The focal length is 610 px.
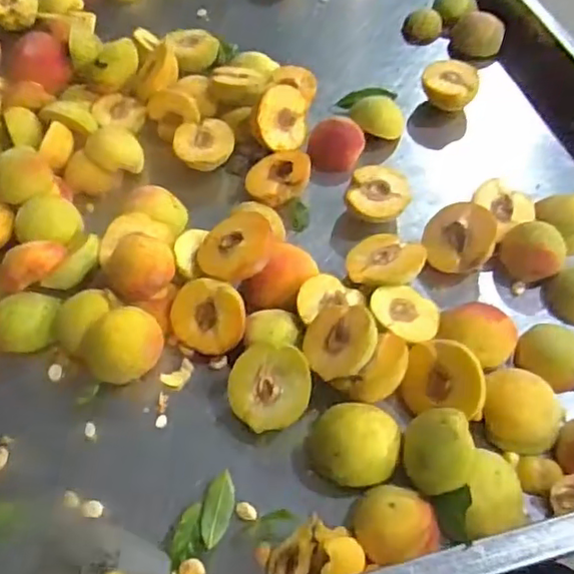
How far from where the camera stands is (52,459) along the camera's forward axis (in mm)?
453

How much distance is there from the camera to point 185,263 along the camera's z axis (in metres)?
0.517

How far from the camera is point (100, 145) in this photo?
615 mm

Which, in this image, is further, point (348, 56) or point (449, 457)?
point (348, 56)

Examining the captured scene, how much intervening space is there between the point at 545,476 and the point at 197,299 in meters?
0.292

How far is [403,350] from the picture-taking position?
1.503 feet

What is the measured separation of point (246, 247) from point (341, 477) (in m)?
0.196

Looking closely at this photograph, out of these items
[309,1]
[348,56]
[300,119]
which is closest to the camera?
[300,119]

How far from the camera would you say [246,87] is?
642 mm

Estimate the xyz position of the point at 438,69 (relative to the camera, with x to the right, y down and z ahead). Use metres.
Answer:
(0.168, -0.241, 0.679)

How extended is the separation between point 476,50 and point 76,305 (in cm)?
56.4

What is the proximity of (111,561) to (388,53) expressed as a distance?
0.683 meters

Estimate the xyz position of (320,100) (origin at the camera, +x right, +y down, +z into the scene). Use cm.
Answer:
(3.9, -21.8, 71.7)

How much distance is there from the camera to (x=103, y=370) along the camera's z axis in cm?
47.4

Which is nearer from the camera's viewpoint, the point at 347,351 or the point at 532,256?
the point at 347,351

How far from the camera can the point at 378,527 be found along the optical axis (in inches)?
16.21

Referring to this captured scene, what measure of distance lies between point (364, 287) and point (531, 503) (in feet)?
0.689

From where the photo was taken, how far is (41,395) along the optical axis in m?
0.487

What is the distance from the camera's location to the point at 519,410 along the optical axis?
454mm

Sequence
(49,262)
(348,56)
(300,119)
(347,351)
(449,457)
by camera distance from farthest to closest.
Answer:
1. (348,56)
2. (300,119)
3. (49,262)
4. (347,351)
5. (449,457)

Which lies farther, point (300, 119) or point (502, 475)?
point (300, 119)

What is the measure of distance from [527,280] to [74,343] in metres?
0.391

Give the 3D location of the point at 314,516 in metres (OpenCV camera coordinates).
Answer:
(0.019, 0.161, 0.430)
